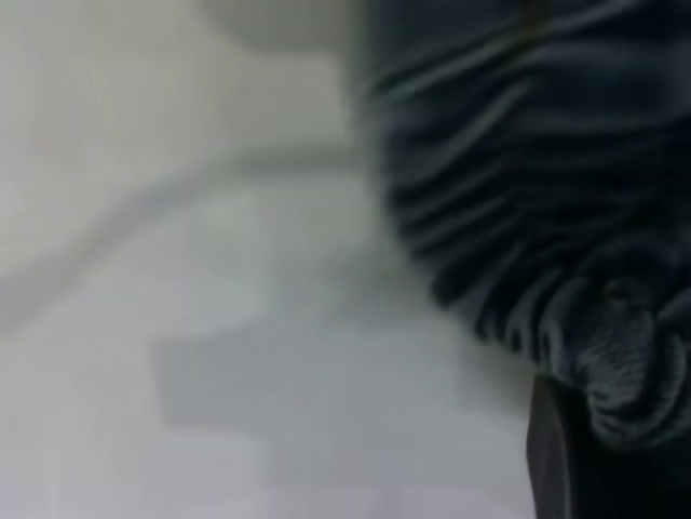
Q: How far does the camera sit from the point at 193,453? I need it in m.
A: About 0.146 meters.
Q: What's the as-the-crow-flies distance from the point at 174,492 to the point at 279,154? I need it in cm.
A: About 7.7 centimeters.
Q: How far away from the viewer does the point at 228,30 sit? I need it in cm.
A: About 12.8 centimeters.
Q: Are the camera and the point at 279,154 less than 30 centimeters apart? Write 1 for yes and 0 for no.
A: 1
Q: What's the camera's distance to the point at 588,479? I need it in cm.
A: About 9.0 centimeters.
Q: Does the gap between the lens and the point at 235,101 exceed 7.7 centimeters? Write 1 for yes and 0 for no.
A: 1
